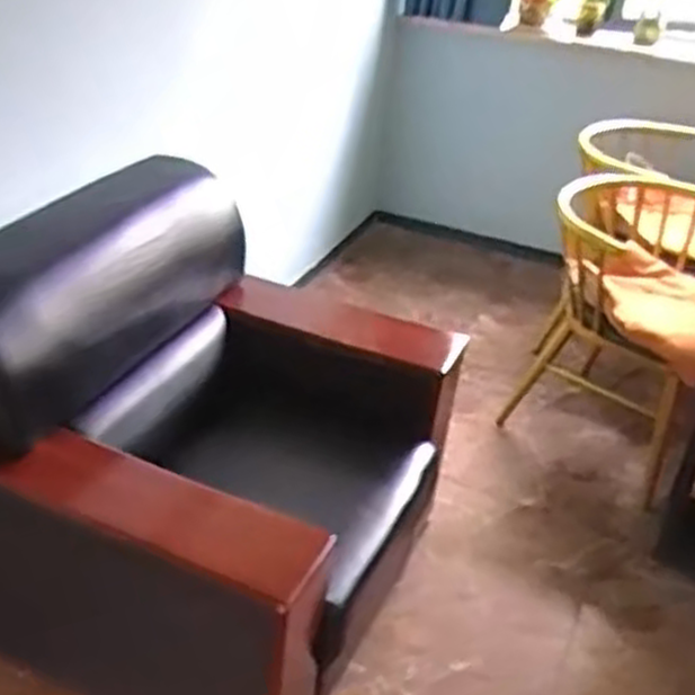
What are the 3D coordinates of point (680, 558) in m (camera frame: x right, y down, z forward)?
(0.856, 0.547, 2.339)

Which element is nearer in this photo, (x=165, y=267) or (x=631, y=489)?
(x=165, y=267)

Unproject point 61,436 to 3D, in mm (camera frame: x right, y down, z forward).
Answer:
(-520, 162, 1548)

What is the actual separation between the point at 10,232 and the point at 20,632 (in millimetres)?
761

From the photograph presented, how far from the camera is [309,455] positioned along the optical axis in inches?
76.35

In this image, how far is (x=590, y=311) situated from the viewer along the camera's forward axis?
2.228 meters

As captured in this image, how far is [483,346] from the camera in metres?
2.834

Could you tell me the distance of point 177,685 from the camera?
5.102ft

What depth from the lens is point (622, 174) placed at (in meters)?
2.519

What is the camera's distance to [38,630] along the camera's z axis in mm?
1611

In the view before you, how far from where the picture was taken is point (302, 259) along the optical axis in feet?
9.568

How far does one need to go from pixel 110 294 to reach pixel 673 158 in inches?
73.68

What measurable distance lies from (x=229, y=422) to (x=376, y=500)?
1.320ft

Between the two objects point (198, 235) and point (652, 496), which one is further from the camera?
point (652, 496)

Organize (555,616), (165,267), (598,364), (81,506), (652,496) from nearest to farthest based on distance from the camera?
1. (81,506)
2. (165,267)
3. (555,616)
4. (652,496)
5. (598,364)

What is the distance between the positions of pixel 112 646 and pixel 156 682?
0.342ft

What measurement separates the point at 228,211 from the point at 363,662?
1021 mm

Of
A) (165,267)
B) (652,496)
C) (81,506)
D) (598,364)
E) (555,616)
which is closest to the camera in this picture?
(81,506)

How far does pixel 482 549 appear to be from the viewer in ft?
6.933

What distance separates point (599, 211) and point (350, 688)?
144.4 centimetres

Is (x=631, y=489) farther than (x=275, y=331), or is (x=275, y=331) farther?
(x=631, y=489)

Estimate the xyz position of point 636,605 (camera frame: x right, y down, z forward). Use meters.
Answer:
(0.644, 0.579, 2.015)

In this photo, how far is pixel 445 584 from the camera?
2.007m
